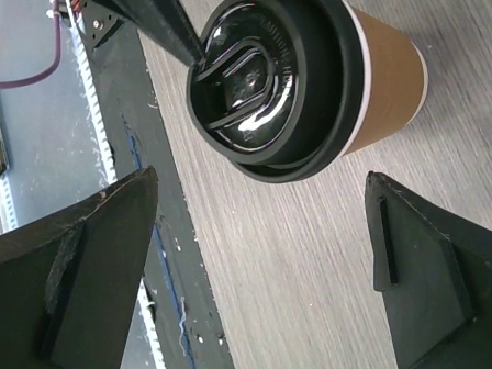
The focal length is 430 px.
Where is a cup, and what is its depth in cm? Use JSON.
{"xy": [302, 80], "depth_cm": 15.2}
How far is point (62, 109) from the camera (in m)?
0.551
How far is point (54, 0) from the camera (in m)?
0.532
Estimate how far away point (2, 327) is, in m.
0.063
